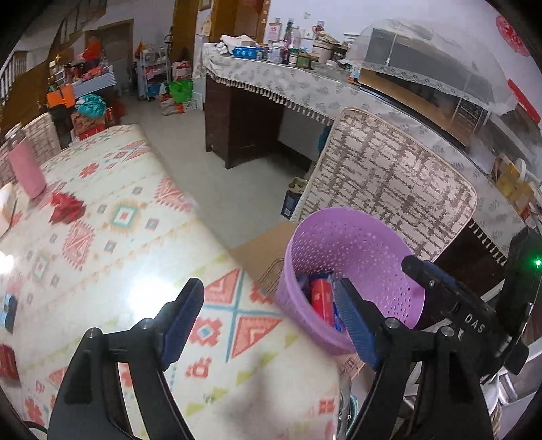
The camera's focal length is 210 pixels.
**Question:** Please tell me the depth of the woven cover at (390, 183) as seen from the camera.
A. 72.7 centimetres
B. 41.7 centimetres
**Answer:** B

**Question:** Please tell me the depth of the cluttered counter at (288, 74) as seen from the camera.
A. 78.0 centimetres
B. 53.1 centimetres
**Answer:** A

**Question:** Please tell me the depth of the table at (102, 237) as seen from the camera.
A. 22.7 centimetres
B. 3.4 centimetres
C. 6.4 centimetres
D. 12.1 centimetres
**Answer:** A

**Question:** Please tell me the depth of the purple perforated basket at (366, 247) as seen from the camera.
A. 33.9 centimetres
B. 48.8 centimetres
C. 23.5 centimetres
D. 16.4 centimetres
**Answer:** A

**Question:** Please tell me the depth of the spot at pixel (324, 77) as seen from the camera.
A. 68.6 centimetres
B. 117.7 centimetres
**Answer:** A

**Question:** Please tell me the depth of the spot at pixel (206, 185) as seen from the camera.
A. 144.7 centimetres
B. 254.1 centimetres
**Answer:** A

